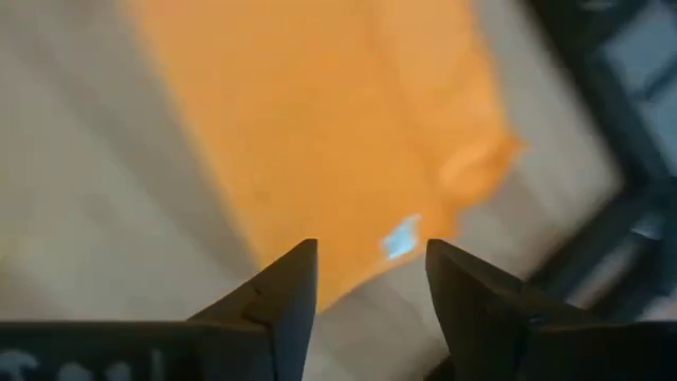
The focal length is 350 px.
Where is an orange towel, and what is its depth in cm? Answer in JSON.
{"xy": [332, 91], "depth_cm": 18.8}
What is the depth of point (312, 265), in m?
0.091
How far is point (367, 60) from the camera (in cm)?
19.1
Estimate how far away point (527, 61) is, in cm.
22.4
